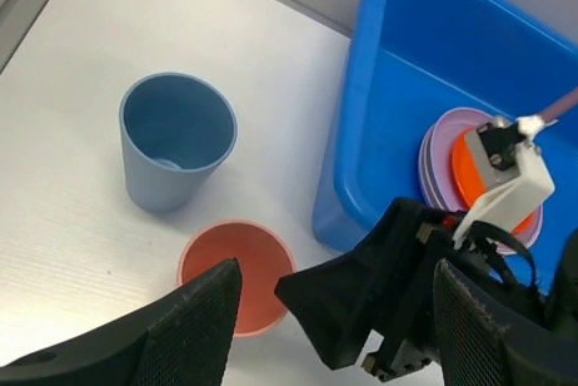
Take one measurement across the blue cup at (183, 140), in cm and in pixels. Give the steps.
Real span ≈ 8.3 cm
Opposite edges: (123, 145), (235, 137)
Apparent span = √((235 - 123)² + (145 - 137)²) = 112 px
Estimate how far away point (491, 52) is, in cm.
66.5
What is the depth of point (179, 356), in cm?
9.9
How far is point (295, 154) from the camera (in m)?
0.563
